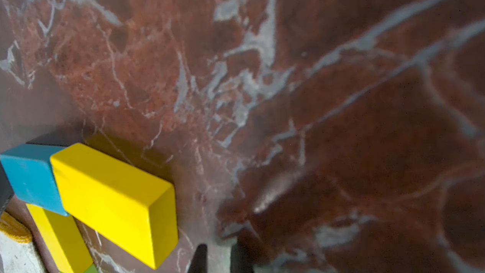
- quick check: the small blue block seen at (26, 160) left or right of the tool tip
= left
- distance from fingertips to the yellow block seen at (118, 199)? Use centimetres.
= 4.3
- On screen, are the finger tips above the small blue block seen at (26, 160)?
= no
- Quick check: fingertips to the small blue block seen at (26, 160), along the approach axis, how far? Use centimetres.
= 4.4
